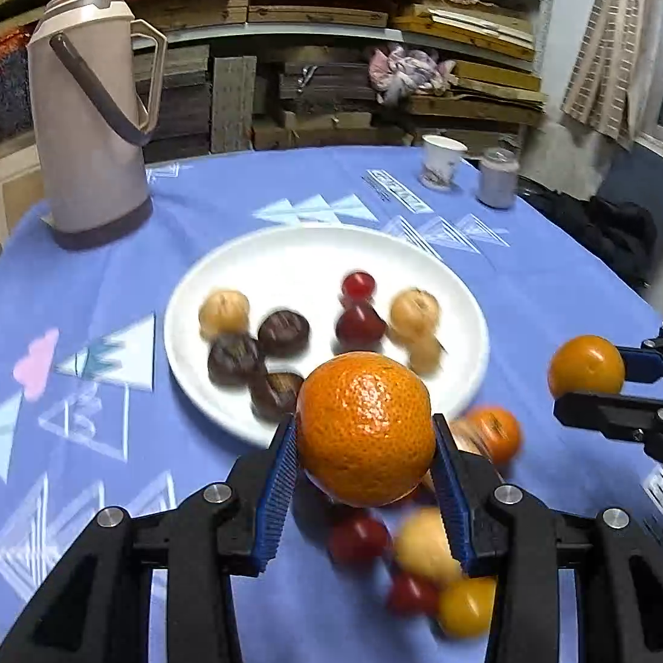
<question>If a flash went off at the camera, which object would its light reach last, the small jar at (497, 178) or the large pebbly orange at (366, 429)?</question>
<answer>The small jar.</answer>
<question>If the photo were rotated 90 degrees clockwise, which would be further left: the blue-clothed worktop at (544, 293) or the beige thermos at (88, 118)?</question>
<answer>The blue-clothed worktop.</answer>
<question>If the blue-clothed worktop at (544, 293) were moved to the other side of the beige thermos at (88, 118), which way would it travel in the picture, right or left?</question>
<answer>Left.</answer>
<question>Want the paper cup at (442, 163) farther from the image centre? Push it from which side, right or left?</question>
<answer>Left.</answer>
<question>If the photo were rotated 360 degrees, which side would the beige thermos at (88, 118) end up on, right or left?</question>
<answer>Left.</answer>
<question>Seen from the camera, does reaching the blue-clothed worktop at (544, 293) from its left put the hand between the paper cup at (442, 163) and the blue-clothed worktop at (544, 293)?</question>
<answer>Yes.</answer>
